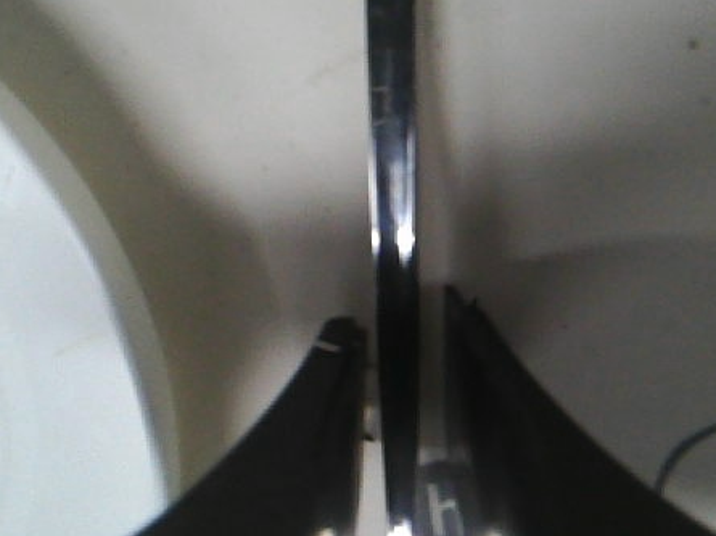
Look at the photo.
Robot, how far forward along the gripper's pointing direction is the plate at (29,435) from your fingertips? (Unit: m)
0.018 meters
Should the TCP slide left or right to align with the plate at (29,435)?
Left
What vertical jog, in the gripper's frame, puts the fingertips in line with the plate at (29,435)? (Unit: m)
Down by 0.026 meters
